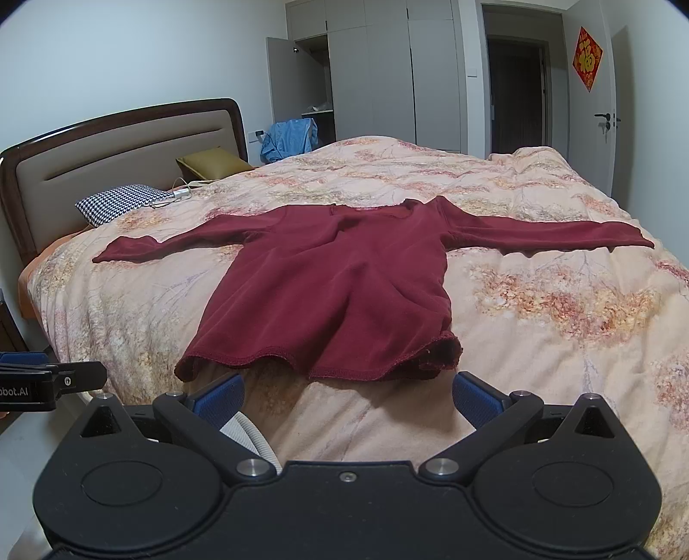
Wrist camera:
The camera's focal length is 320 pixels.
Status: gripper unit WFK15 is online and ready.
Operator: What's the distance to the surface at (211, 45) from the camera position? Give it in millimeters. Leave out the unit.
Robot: 1841
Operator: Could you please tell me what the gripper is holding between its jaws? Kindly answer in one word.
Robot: Nothing
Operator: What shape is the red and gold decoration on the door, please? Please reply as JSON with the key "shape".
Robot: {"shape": "diamond"}
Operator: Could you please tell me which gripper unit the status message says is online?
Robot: The status message says that gripper unit WFK15 is online.
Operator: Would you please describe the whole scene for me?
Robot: This is a bedroom with a large bed covered in a floral spread, on which a dark red long-sleeved top is laid out. Two cushions lie near the padded headboard, and a wardrobe and an open door are visible in the background. The black jaws of a gripper with blue pads appear at the bottom of the view.
